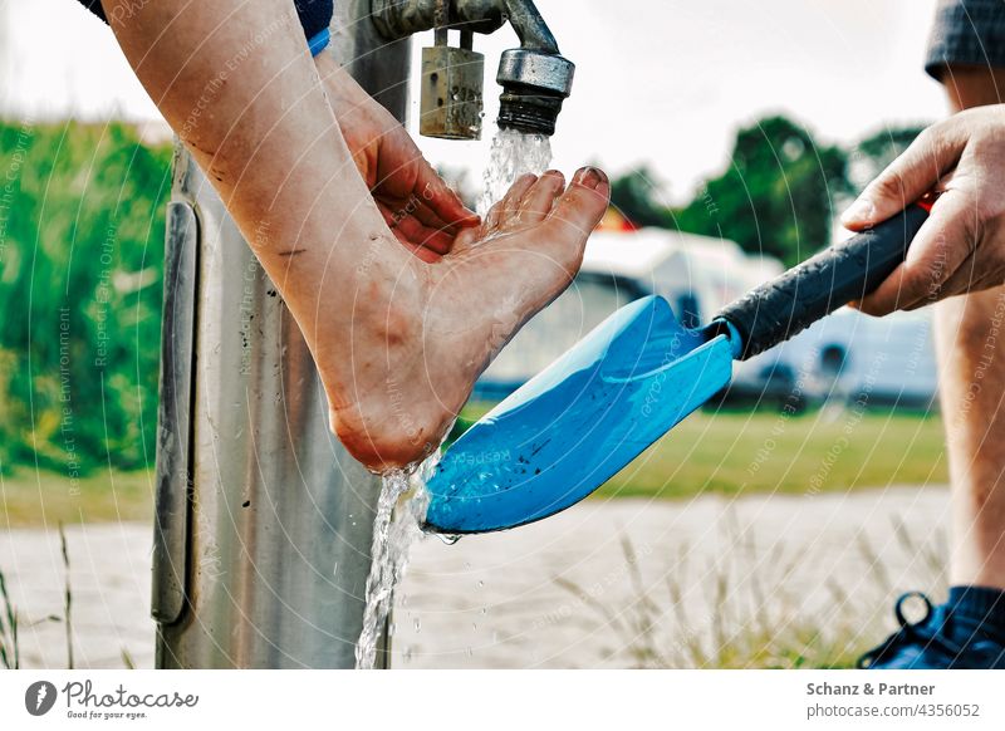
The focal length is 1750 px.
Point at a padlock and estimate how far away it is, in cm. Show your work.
Location: (451, 89)
Endpoints: (446, 30), (450, 138)
Size in pixels = √((450 - 446)² + (138 - 30)²) = 108 px
Actual size ≈ 6.2 cm
Depth = focal length · actual size / size in pixels = 1750 · 6.2 / 108 = 100.5 cm
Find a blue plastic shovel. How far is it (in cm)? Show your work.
Location: (637, 389)
Endpoints: (426, 514), (923, 216)
Size in pixels = √((923 - 426)² + (514 - 216)²) = 579 px
Actual size ≈ 34.5 cm
Depth = focal length · actual size / size in pixels = 1750 · 34.5 / 579 = 104.3 cm
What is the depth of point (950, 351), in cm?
134.0
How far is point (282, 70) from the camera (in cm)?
89.2
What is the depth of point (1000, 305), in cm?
132.0
